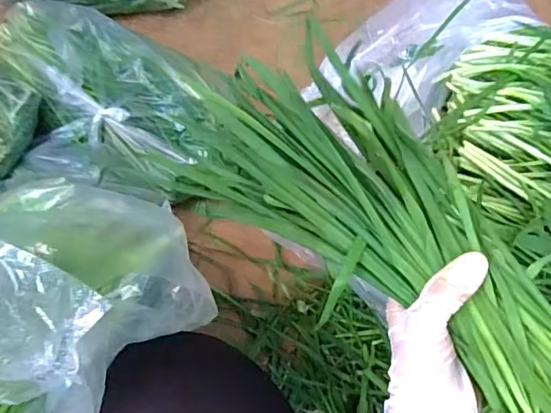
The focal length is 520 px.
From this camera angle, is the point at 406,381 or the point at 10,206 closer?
the point at 406,381

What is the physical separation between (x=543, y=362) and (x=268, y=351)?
52.2 cm

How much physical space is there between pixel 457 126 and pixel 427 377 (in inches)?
11.34

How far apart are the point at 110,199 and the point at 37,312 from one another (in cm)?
25.9

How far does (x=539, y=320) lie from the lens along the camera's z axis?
28.7cm

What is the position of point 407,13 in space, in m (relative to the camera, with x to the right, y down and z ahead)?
(0.155, -0.216, 0.608)

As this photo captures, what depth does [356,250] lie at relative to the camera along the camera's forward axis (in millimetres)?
332

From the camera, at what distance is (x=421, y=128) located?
53.7cm

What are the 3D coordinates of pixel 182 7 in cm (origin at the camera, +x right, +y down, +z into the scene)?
(-17.3, -38.7, 112.6)

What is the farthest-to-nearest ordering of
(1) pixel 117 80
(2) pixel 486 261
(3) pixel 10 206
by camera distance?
(1) pixel 117 80 > (3) pixel 10 206 > (2) pixel 486 261

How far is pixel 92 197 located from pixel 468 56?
397 mm

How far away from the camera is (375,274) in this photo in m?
0.327

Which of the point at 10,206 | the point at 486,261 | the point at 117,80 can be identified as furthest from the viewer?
the point at 117,80

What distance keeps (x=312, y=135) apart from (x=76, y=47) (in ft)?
1.919

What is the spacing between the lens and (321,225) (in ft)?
1.138

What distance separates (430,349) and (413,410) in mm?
39

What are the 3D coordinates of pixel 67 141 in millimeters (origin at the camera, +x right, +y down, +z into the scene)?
(-327, -98, 919)

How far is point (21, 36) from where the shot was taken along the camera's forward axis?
1.012 meters

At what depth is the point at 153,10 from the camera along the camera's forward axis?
1.127 meters

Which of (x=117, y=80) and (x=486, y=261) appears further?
(x=117, y=80)

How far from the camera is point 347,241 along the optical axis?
33.7 centimetres

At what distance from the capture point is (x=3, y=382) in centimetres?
21.5
